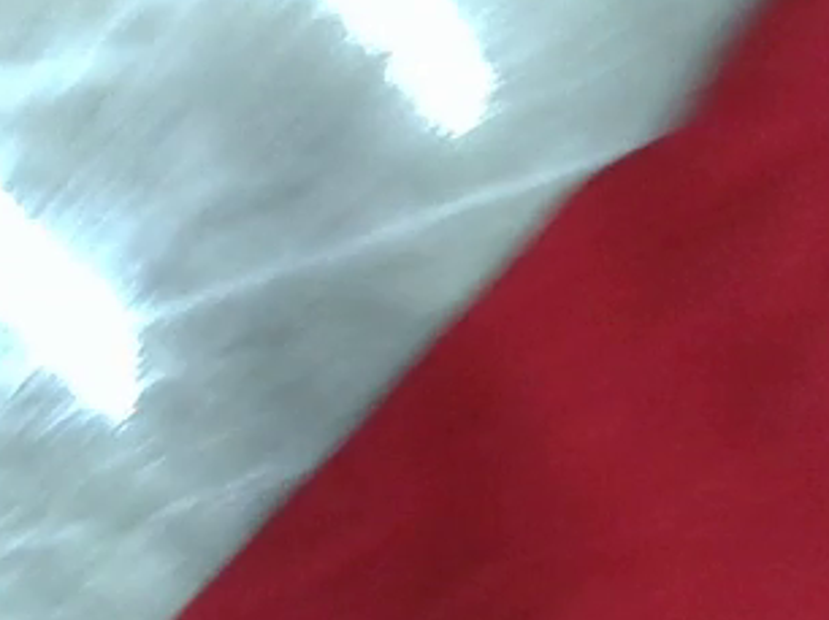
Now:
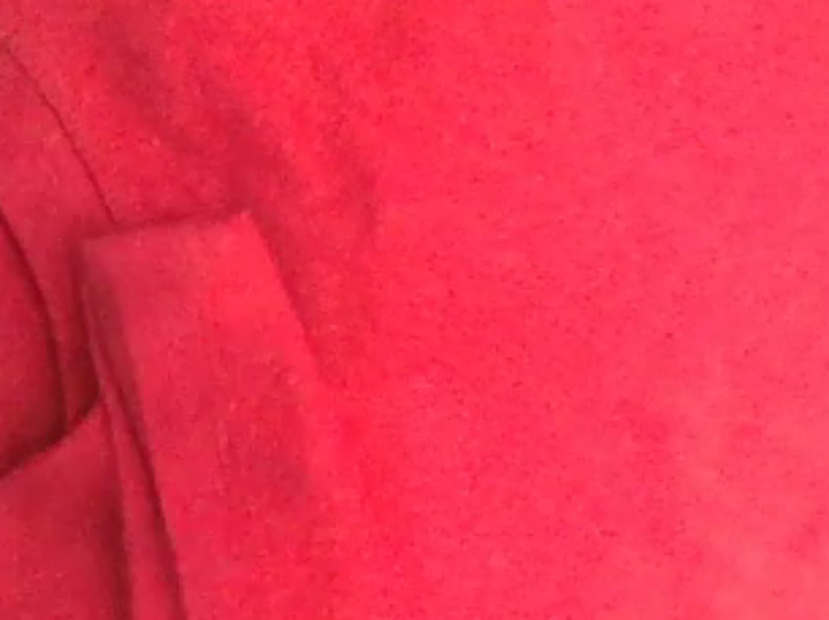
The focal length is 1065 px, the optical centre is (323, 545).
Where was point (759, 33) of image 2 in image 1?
out of view
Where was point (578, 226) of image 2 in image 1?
out of view
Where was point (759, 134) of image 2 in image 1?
out of view
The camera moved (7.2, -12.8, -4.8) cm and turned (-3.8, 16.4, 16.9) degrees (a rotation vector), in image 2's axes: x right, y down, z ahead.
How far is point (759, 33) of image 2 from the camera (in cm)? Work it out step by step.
In image 1: out of view, so can't triangulate
Depth by eye ≈ 25.7 cm
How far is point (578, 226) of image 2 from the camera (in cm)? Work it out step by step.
In image 1: out of view, so can't triangulate
Depth by eye ≈ 25.8 cm
